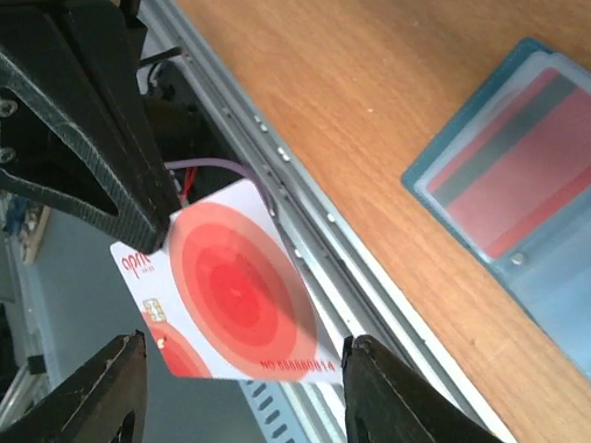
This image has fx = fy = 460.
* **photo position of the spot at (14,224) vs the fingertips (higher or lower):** Higher
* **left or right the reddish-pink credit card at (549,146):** Right
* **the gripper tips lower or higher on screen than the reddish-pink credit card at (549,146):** Lower
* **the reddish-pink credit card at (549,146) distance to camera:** 21.9 cm
